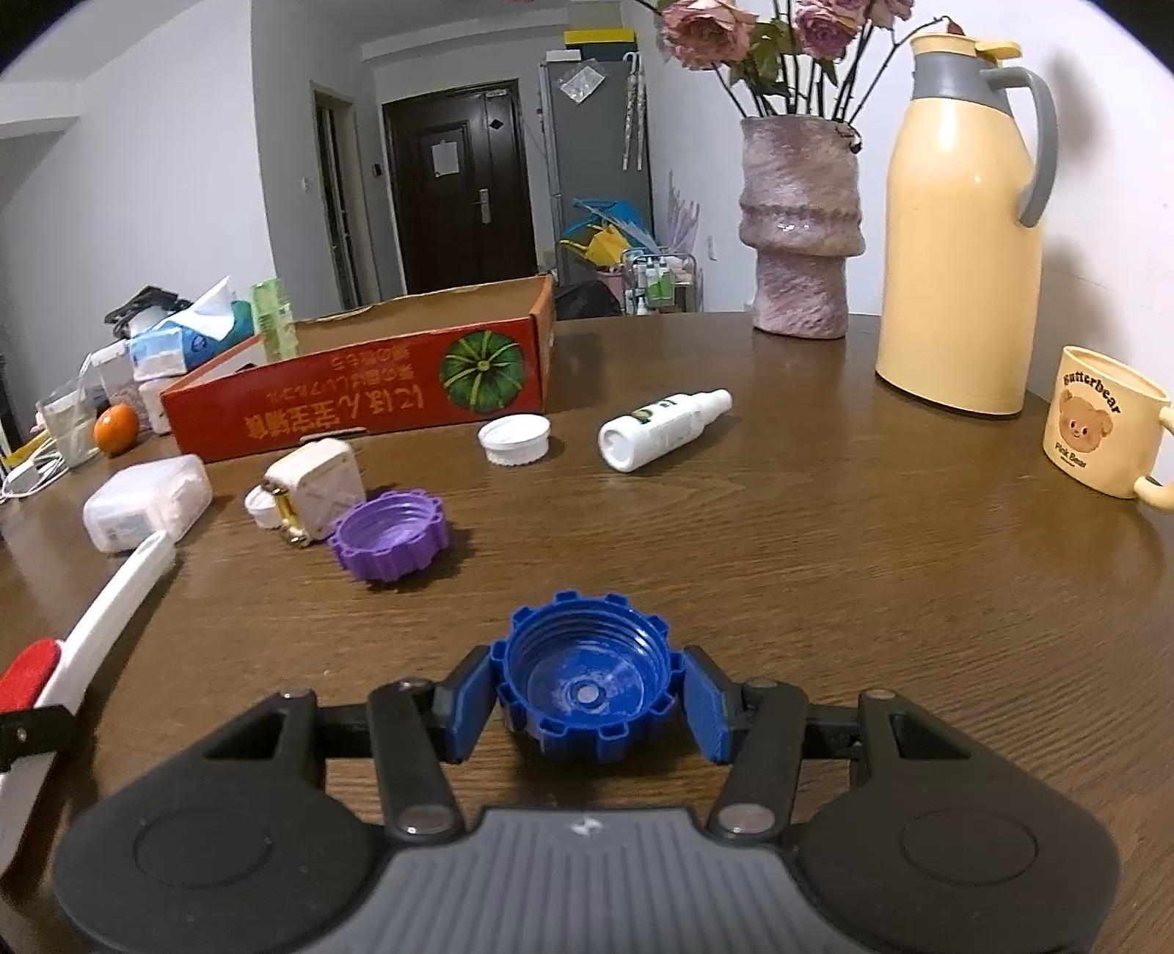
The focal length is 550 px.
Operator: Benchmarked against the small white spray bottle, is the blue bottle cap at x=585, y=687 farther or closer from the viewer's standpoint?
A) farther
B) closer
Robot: B
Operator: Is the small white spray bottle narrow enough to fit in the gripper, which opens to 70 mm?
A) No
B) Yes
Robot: B
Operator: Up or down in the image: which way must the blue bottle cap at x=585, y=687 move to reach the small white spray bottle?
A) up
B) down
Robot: A
